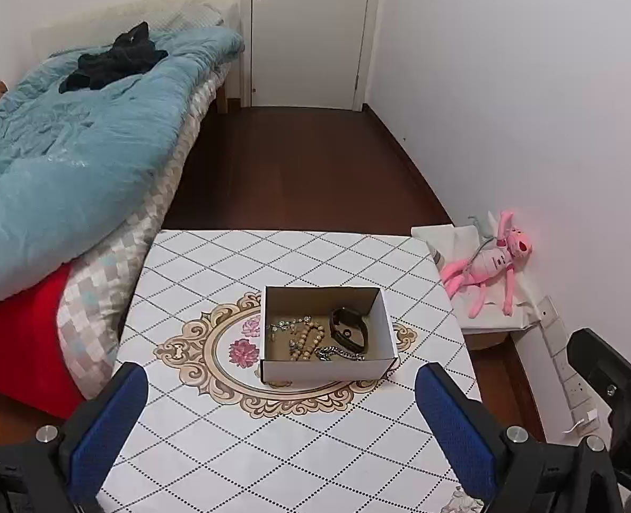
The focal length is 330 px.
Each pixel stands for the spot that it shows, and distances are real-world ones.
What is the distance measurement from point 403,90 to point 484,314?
1.423m

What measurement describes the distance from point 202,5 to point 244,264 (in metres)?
1.935

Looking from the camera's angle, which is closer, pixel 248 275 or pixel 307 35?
pixel 248 275

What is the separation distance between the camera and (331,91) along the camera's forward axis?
7.395 ft

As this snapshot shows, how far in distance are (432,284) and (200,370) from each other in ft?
1.456

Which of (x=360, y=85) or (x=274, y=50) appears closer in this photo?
(x=274, y=50)

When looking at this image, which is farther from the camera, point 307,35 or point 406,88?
point 307,35

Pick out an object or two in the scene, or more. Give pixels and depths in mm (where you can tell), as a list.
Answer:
- pink plush toy (492, 265): 935 mm
- table (277, 483): 334 mm
- black band (350, 329)
- wooden bead bracelet (307, 340)
- door (309, 5): 1737 mm
- small open cardboard box (329, 370): 413 mm

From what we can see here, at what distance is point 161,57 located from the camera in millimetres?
1236

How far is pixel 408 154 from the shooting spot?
1.777 m

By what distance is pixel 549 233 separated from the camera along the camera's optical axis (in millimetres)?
806

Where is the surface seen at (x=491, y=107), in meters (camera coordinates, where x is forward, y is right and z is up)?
(1.001, 0.672, 0.556)

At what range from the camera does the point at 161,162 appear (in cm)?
67.6

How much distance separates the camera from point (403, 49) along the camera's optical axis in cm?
160.1

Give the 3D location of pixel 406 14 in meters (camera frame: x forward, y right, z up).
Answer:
(1.469, 0.577, 1.416)

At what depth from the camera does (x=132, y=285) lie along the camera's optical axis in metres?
0.551

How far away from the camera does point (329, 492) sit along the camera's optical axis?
33.2 cm

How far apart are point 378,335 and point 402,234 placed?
1.005m
